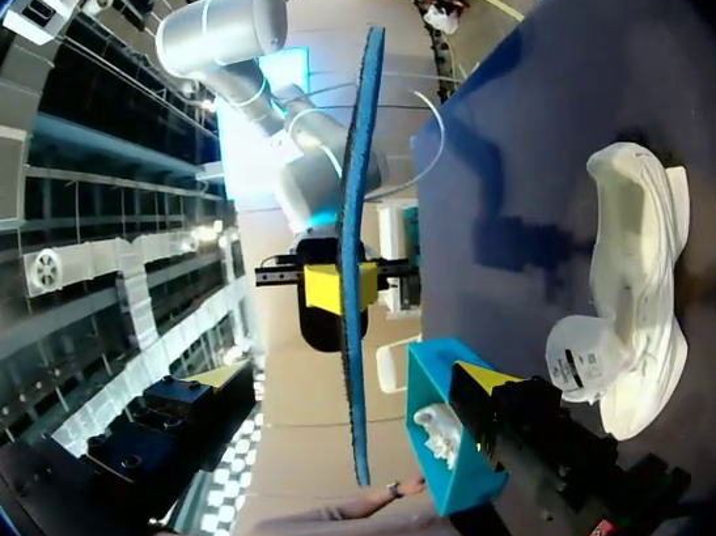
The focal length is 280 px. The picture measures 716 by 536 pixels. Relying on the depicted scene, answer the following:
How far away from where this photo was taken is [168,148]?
14.183ft

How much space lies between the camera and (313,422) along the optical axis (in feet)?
7.087

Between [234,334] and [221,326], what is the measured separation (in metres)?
0.395

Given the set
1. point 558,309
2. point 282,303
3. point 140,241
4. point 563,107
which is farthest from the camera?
point 140,241

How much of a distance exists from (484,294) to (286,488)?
2007mm

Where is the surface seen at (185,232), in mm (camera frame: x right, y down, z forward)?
(-3799, -773, 5212)

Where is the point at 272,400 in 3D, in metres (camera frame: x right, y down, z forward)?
(-0.796, 1.259, 2.316)

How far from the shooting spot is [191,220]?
18.413 feet

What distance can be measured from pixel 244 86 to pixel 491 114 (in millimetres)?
469

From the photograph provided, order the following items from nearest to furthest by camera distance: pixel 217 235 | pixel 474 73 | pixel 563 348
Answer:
pixel 563 348 < pixel 474 73 < pixel 217 235

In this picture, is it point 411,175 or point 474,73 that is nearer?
point 474,73

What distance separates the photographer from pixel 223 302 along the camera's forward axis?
243.49 inches

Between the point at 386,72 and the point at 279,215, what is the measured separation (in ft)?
4.997

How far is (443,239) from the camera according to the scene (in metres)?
0.784

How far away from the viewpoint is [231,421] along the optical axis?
0.263 feet

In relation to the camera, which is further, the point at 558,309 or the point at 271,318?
the point at 271,318

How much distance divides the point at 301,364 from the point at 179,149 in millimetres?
5301

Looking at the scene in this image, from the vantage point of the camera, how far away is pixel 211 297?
5.802m

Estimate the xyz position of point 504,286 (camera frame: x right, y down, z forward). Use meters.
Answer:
(0.282, 0.038, 0.480)

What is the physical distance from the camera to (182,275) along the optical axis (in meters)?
5.285

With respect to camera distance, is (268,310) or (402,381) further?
(268,310)

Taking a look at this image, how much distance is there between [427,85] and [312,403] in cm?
300.4

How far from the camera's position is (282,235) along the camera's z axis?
7.418ft
